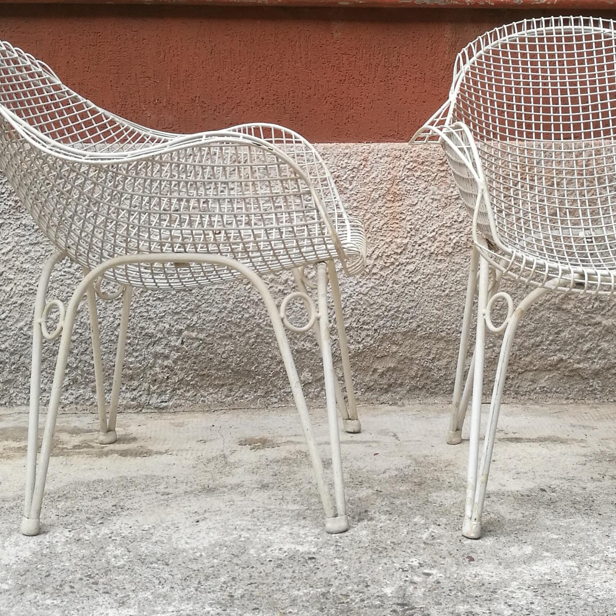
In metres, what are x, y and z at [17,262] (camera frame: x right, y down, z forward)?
(-0.87, -0.14, 2.67)

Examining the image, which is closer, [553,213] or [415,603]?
[415,603]

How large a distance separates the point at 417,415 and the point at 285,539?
97 cm

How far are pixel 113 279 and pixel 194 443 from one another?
0.67 metres

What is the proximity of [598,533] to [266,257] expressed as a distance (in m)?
0.85

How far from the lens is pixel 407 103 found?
264cm

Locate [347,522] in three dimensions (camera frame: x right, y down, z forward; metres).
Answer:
(0.08, 0.42, 1.72)

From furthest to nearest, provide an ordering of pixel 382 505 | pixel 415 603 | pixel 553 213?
pixel 553 213, pixel 382 505, pixel 415 603

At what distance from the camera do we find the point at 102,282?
209 cm

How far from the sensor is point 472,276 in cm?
211

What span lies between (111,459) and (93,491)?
0.80 ft

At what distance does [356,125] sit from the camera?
2650 millimetres

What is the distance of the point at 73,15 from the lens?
2.64 meters

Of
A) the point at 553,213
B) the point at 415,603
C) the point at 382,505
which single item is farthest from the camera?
the point at 553,213

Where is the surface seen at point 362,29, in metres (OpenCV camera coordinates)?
(0.17, -0.85, 2.63)

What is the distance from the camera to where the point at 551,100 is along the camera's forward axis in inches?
90.3

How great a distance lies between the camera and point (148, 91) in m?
2.65

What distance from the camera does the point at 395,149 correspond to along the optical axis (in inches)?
103

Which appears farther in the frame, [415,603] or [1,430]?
[1,430]

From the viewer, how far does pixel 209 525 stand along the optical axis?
5.80ft

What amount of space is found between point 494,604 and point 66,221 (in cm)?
107

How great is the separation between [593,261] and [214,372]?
129cm
